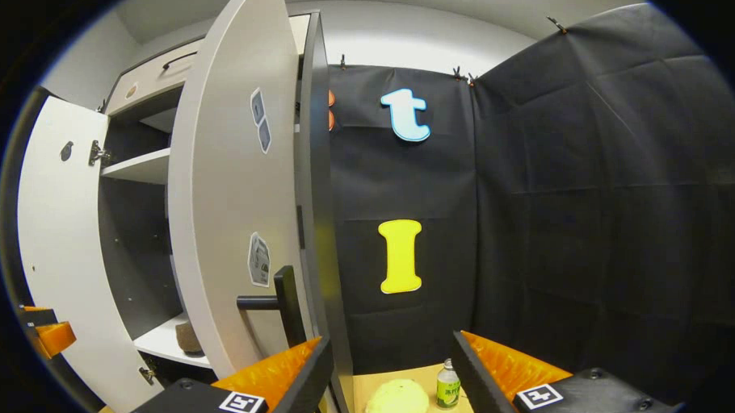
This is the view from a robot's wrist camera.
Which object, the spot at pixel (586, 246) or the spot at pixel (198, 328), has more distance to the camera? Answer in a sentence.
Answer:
The spot at pixel (586, 246) sits farther back.
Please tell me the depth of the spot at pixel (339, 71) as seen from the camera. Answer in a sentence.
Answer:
I'd say 1011 mm.
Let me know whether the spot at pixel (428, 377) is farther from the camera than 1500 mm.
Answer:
No
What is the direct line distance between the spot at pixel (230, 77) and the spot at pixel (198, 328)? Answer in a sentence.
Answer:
It's about 188 mm.
